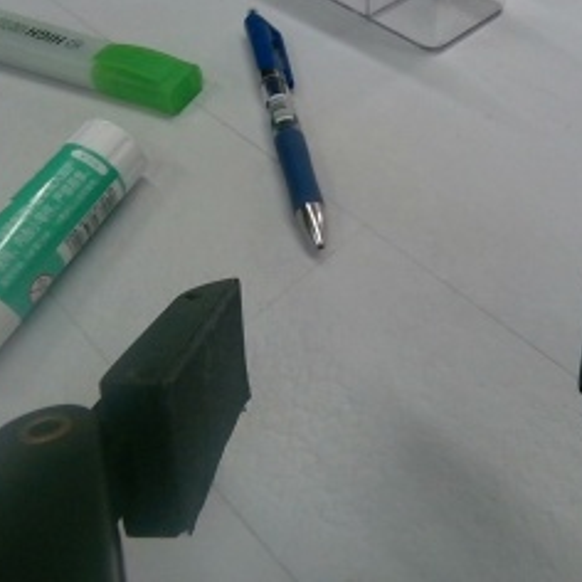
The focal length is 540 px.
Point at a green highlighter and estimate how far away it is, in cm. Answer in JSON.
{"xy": [134, 72], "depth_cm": 21.8}
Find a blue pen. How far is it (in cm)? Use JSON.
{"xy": [267, 40], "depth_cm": 24.0}
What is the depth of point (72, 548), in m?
0.049
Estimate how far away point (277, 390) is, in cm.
15.6
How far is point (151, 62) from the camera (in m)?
0.222
